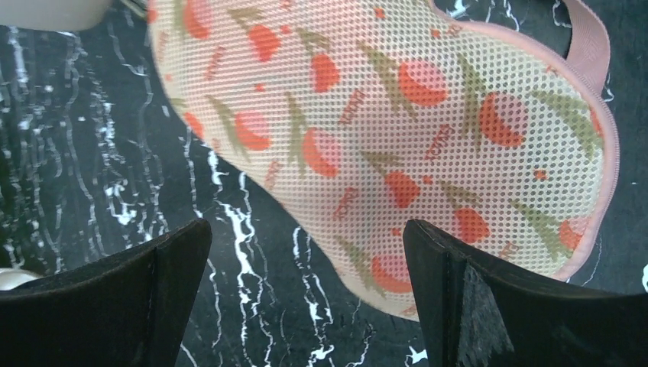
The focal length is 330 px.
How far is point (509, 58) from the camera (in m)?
0.160
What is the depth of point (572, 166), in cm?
15.7
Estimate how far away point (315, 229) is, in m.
0.197
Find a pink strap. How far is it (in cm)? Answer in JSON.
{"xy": [588, 56], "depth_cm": 18.4}
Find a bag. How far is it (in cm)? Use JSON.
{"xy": [399, 114], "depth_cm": 18.2}
